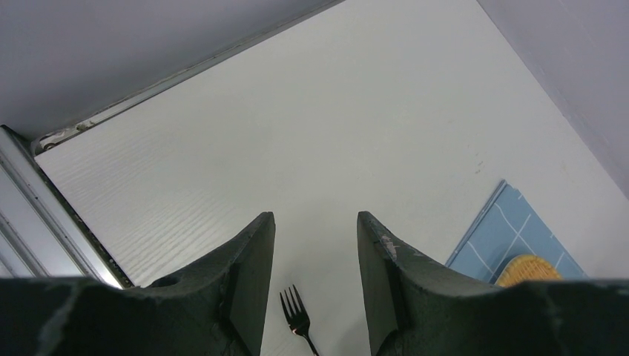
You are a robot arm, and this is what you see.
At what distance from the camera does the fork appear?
I'd estimate 35.4 cm.
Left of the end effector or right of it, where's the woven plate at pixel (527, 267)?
Right, judging by the image.
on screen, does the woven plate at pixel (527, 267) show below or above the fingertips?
In the picture, the woven plate at pixel (527, 267) is below the fingertips.
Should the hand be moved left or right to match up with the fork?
Confirmed: left.
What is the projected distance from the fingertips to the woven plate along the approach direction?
About 10.7 cm, forward only.
